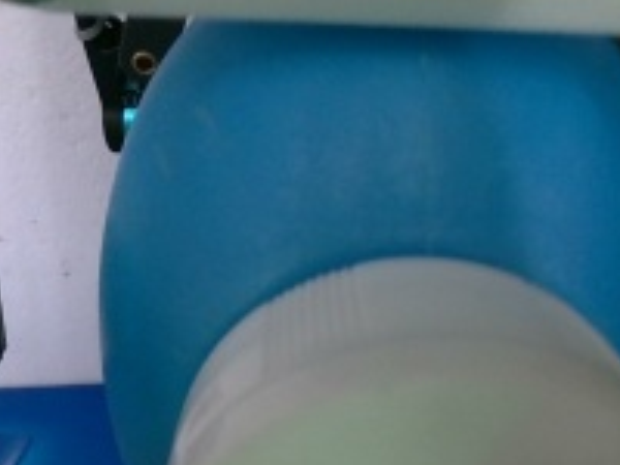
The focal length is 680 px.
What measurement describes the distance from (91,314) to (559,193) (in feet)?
1.03

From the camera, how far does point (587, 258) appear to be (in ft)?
0.22

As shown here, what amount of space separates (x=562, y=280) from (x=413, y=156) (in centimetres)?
1.9

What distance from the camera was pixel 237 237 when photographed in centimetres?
7.9

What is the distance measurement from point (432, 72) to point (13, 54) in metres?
0.29

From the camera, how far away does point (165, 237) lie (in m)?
0.08

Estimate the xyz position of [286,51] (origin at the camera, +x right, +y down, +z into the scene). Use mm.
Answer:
(-2, -17, 62)

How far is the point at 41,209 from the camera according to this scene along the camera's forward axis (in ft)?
1.07

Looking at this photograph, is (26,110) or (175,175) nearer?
(175,175)

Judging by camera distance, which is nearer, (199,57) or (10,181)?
(199,57)

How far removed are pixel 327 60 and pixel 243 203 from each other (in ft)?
0.08

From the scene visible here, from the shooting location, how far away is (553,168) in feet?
0.21

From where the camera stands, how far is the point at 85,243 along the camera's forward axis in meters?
0.33

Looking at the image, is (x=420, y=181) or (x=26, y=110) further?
(x=26, y=110)

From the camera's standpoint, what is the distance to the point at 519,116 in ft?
0.21

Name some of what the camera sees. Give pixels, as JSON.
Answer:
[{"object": "white cap", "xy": [444, 441]}]

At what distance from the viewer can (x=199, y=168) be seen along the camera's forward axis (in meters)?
0.07

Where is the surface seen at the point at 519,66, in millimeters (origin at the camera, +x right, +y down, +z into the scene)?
(19, -15, 63)
